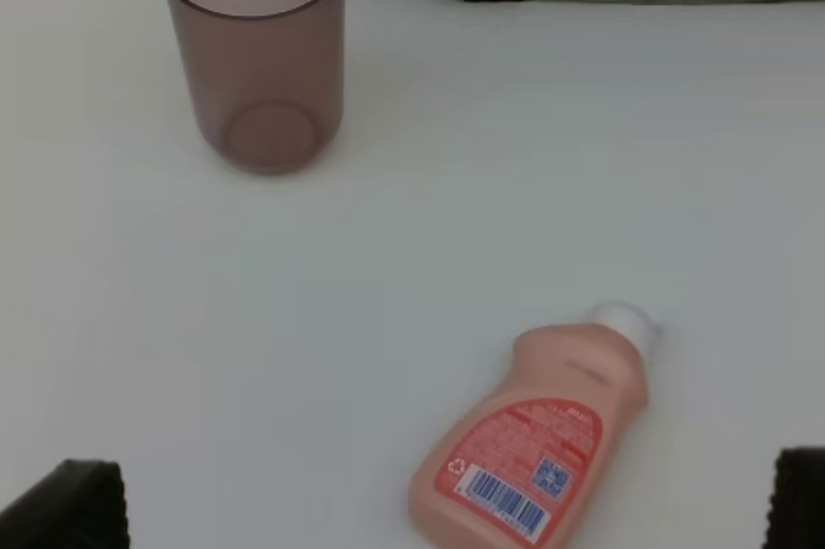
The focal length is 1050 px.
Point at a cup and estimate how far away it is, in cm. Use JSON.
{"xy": [253, 32], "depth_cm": 38.3}
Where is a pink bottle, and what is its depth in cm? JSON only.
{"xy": [536, 448], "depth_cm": 36.3}
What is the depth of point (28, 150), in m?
0.465
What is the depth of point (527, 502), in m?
0.353
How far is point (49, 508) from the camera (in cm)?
10.5
